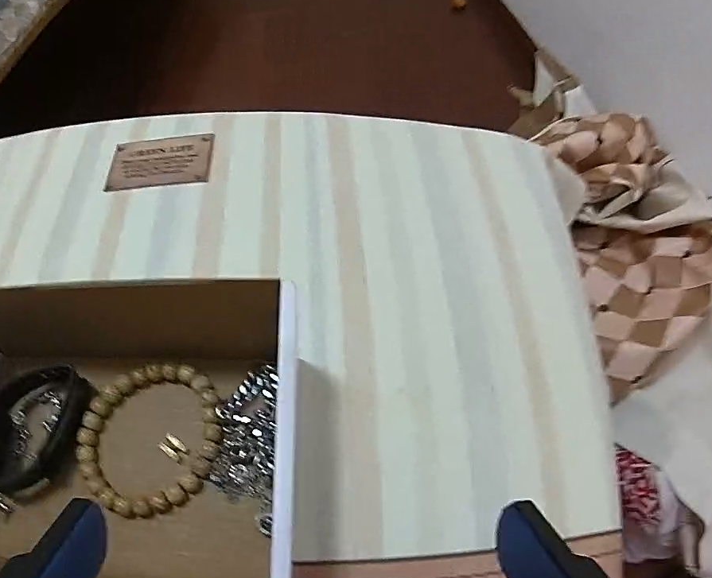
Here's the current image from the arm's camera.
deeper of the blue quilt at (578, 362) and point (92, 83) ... not found
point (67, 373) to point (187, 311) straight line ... 7.9 cm
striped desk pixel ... (384, 240)
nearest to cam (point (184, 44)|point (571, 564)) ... point (571, 564)
